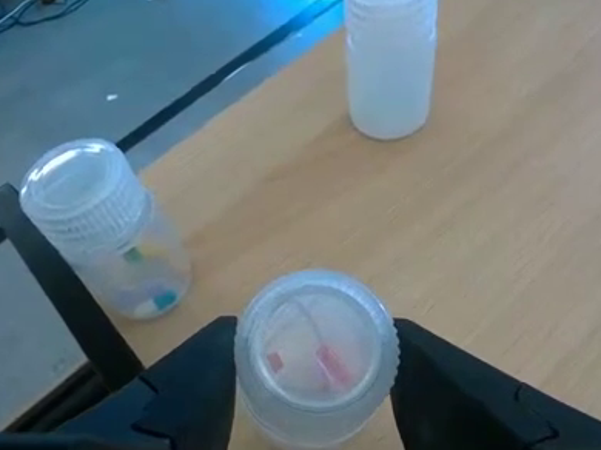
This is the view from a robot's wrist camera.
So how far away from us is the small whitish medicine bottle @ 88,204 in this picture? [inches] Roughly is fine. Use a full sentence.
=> Measured from the camera, the small whitish medicine bottle @ 88,204 is 5 inches away.
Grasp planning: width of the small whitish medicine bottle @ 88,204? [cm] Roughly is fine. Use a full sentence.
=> The small whitish medicine bottle @ 88,204 is roughly 3 centimeters across.
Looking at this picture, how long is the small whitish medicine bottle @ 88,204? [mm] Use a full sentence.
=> Taking its longest dimension, the small whitish medicine bottle @ 88,204 measures about 66 millimeters.
